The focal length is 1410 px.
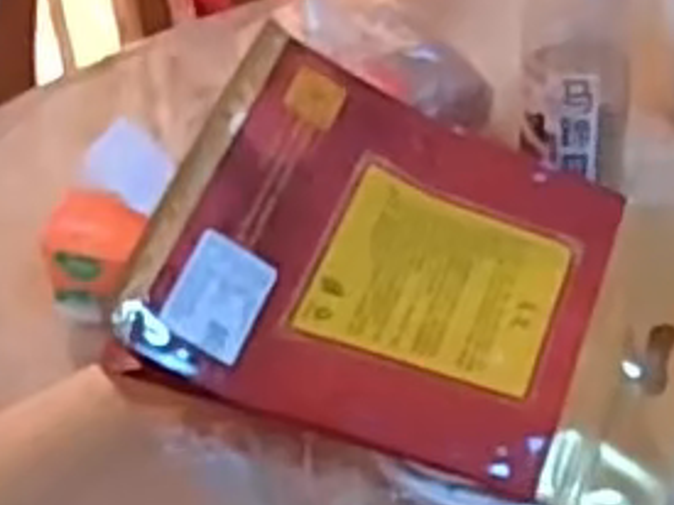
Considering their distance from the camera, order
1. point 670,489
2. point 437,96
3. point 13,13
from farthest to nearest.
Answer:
point 13,13
point 437,96
point 670,489

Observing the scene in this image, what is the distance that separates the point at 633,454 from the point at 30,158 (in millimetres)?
550

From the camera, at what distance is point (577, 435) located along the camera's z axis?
78.8 cm

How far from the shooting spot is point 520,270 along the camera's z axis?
885 millimetres

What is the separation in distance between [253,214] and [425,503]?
202 mm

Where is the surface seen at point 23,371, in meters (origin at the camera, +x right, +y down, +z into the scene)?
(-0.209, 0.079, 0.966)

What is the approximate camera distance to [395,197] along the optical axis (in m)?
0.902

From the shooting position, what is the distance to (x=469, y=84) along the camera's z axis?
1.030 meters

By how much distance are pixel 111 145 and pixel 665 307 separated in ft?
1.174

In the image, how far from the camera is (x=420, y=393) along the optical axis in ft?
2.688

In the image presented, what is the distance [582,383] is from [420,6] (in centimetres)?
50.8

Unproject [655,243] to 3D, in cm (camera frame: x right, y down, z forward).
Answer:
(20.7, -0.5, 90.7)

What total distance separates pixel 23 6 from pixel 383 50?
1.726 feet

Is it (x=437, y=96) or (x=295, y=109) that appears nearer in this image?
(x=295, y=109)

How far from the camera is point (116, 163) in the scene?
0.875 metres

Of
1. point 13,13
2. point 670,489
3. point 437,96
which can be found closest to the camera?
point 670,489

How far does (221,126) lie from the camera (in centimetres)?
87.6

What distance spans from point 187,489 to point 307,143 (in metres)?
0.227

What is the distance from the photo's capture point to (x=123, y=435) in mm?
812

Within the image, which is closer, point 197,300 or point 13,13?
point 197,300

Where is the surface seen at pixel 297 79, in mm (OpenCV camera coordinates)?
(-25, -111, 905)

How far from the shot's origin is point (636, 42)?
1031 mm

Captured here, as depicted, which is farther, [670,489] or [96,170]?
[96,170]
